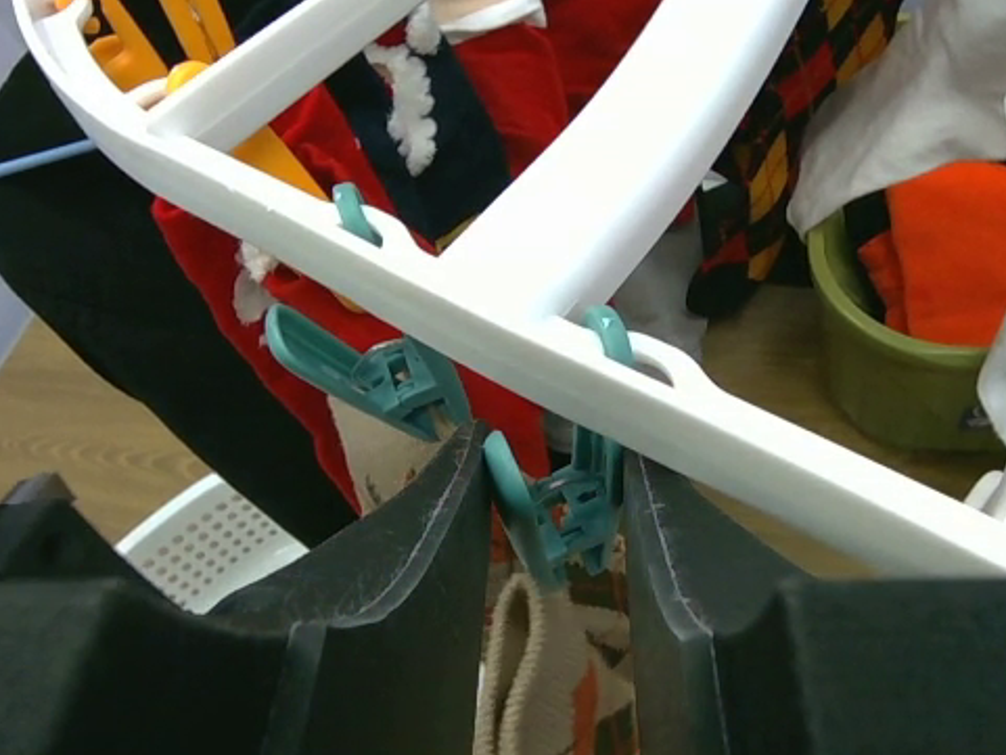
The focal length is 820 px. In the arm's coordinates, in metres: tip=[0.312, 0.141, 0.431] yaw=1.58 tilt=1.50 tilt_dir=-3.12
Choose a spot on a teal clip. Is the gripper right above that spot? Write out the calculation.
Teal clip: at (588, 486)
Spot straight below the gripper: (557, 443)
Error right in the image ≈ 0.007 m
Error up in the image ≈ -0.011 m
Image right, in the arm's axes = (cos(yaw), sin(yaw)) = (cos(1.58), sin(1.58)) = (-0.009, 1.000)
Image up, in the arm's axes = (-sin(yaw), cos(yaw)) = (-1.000, -0.009)
Move = error right * image right + error up * image up = 0.007 * (-0.009, 1.000) + (-0.011) * (-1.000, -0.009) = (0.011, 0.007) m
New position = tip + move = (0.312, 0.141) + (0.011, 0.007) = (0.323, 0.148) m
Length of the move = sqrt(0.011^2 + 0.007^2) = 0.013 m
Lined up (within 0.02 m)? 0.013 < 0.02, so yes
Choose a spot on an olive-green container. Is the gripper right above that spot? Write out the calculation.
Olive-green container: at (904, 387)
Spot straight below the gripper: (557, 443)
Error right in the image ≈ 0.132 m
Error up in the image ≈ 0.174 m
Image right, in the arm's axes = (cos(yaw), sin(yaw)) = (cos(1.58), sin(1.58)) = (-0.009, 1.000)
Image up, in the arm's axes = (-sin(yaw), cos(yaw)) = (-1.000, -0.009)
Move = error right * image right + error up * image up = 0.132 * (-0.009, 1.000) + 0.174 * (-1.000, -0.009) = (-0.175, 0.130) m
New position = tip + move = (0.312, 0.141) + (-0.175, 0.130) = (0.137, 0.271) m
Length of the move = sqrt((-0.175)^2 + 0.130^2) = 0.218 m
Lined up (within 0.02 m)? 0.218 >= 0.02, so no
